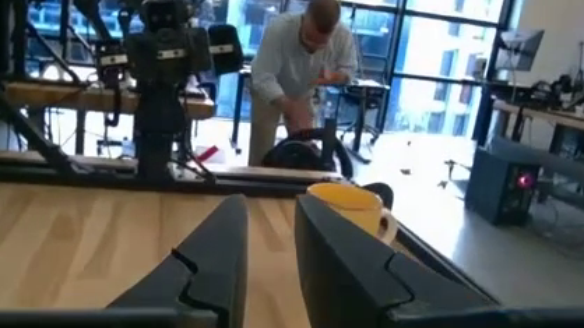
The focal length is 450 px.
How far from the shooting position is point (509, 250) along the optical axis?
10.201 feet

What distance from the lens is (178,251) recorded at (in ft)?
0.25

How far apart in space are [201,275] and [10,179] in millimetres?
749

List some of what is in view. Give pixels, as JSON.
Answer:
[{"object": "person", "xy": [299, 62]}]

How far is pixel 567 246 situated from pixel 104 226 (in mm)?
3500

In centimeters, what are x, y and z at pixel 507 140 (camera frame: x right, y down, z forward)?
(168.2, -19.3, 380.4)

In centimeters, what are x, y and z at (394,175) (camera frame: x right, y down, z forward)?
(93.0, 9.8, 437.2)

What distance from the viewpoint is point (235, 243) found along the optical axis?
80mm

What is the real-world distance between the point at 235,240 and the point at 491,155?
380.3cm

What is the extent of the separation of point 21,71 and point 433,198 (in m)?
3.24

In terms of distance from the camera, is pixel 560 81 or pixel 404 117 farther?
pixel 404 117

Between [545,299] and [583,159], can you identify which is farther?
[583,159]

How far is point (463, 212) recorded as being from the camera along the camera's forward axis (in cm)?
374.4

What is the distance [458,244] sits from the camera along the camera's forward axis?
10.107 ft

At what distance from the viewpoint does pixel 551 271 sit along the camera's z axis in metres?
2.90

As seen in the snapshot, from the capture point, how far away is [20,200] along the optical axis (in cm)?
62.2

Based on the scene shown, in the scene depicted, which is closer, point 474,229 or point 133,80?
point 133,80

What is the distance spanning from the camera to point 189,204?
28.07 inches
